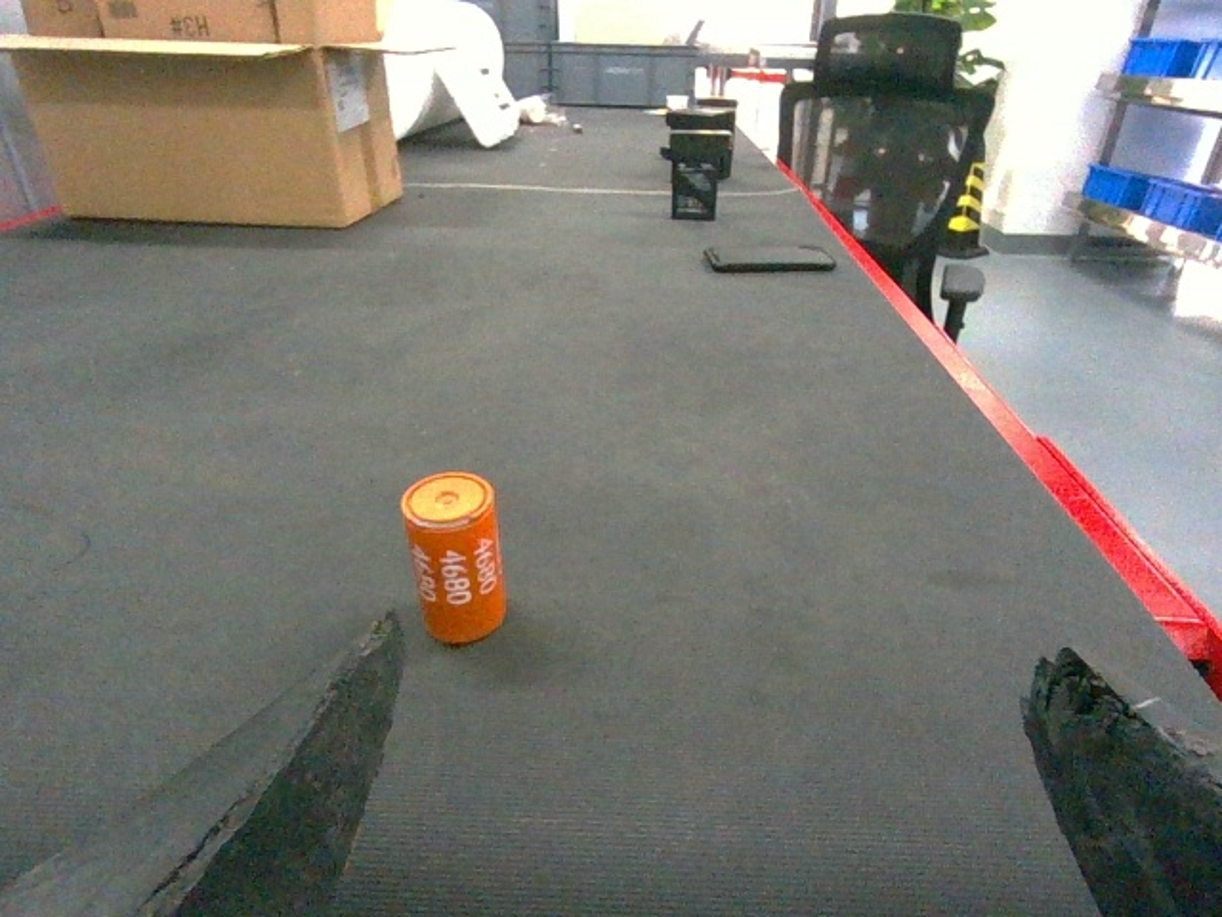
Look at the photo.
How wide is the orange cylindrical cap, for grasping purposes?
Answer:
0.042 m
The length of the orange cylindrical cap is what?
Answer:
0.088 m
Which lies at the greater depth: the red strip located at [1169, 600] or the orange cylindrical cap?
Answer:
the red strip
